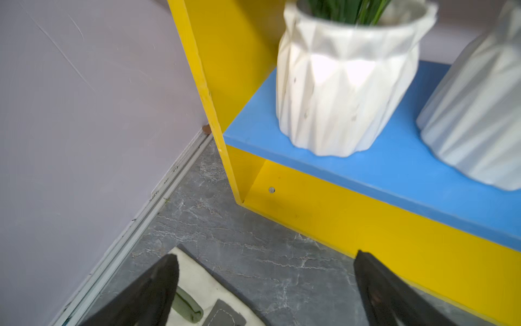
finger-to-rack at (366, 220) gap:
207 millimeters
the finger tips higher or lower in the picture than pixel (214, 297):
higher
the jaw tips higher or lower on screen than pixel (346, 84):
lower
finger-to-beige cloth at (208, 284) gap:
159 millimeters
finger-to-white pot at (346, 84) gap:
102 millimeters
